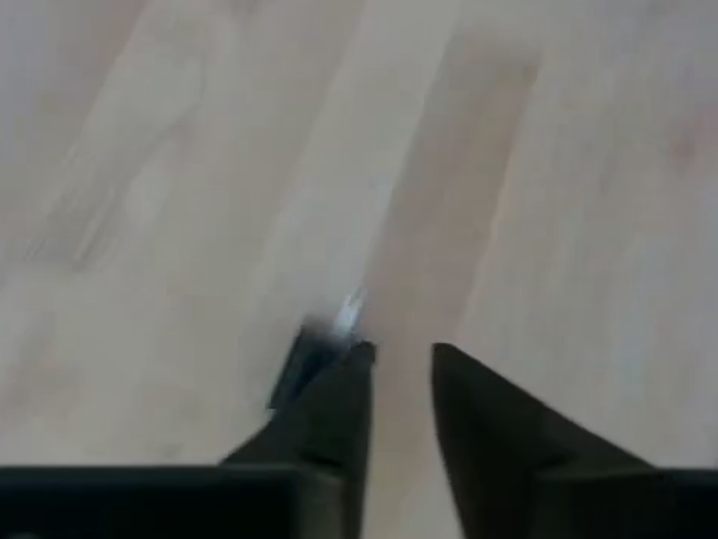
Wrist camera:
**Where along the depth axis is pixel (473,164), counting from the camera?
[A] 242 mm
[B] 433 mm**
A

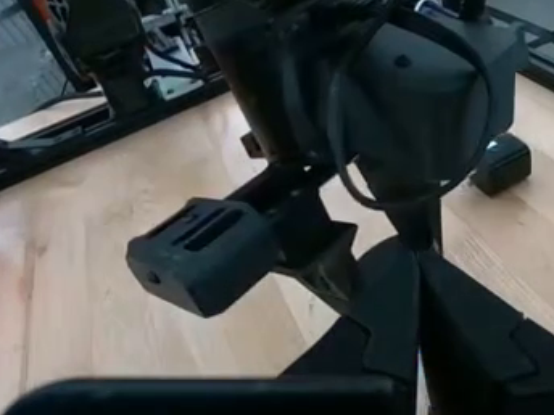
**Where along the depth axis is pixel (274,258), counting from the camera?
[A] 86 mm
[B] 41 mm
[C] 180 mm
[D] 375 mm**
C

